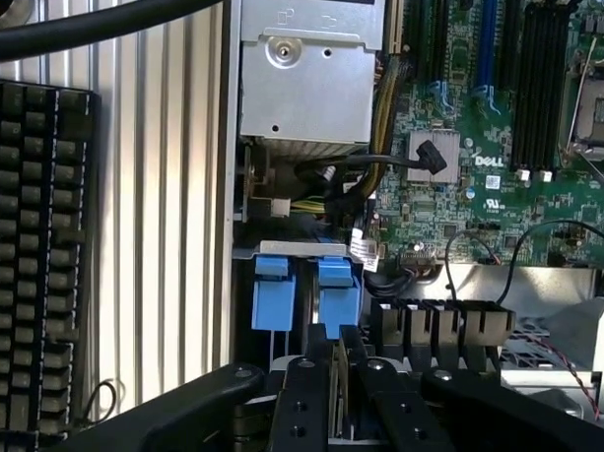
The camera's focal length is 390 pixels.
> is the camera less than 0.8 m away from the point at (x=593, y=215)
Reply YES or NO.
YES
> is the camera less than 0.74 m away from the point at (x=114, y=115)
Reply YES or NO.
YES
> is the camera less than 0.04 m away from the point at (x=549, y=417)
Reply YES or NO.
NO
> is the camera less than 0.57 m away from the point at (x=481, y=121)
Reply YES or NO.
YES
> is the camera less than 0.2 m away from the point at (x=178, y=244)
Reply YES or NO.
NO
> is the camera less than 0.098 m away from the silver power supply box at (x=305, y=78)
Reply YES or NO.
NO
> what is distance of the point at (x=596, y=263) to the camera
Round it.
It's roughly 0.36 m from the lens.
